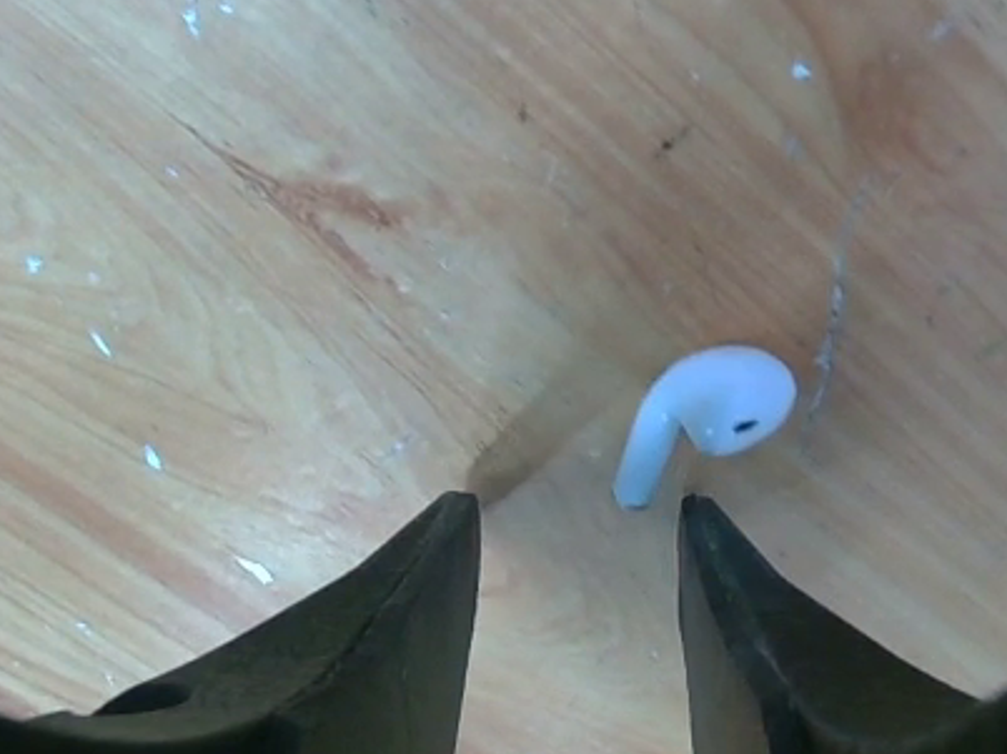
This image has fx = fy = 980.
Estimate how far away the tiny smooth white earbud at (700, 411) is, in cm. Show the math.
True span ~ 2.8 cm
Endpoints: (623, 456), (784, 364)
Apparent span = sqrt((784 - 623)**2 + (456 - 364)**2) = 185 px
Depth = focal length * true span / apparent span = 980 * 2.8 / 185 = 14.8 cm
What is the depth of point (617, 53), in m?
0.12
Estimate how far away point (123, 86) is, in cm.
12.2
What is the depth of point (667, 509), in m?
0.15
